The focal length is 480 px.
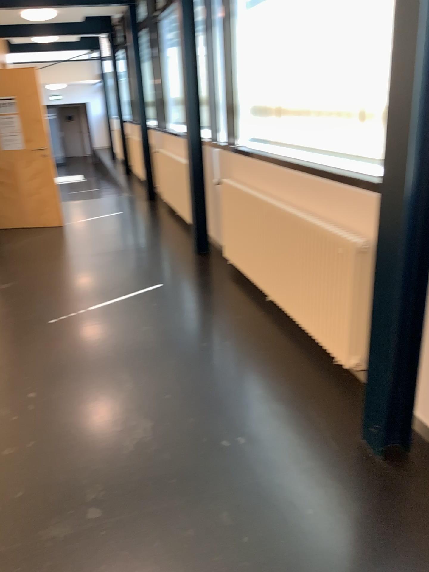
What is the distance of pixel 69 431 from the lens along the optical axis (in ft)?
7.95

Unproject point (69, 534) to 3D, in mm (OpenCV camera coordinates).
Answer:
(-559, 986, 1849)

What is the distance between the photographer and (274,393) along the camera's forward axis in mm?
2641

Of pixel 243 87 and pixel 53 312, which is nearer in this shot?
pixel 53 312

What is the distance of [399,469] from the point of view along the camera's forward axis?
81.6 inches

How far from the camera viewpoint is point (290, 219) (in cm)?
332

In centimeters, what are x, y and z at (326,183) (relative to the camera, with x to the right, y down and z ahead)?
(70, -60, 297)

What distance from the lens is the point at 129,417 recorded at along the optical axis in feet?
8.21

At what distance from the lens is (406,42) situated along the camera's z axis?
1638 millimetres

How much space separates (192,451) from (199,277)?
7.58ft

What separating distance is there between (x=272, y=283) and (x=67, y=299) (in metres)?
1.73

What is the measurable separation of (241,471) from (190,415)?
0.48 metres

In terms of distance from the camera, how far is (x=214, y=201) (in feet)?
16.4

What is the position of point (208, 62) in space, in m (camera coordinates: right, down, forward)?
(-0.05, -2.06, 4.52)

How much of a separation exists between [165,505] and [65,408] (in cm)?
92

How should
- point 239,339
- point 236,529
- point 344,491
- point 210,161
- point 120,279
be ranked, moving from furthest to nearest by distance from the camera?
1. point 210,161
2. point 120,279
3. point 239,339
4. point 344,491
5. point 236,529

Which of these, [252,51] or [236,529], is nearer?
[236,529]

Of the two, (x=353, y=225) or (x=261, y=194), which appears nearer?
(x=353, y=225)

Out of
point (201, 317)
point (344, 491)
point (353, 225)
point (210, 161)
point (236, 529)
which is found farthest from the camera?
point (210, 161)

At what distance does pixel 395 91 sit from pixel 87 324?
265 centimetres

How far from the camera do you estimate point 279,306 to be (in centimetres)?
373

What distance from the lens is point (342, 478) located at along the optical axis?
2037 mm

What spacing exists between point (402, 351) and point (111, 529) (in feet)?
4.48
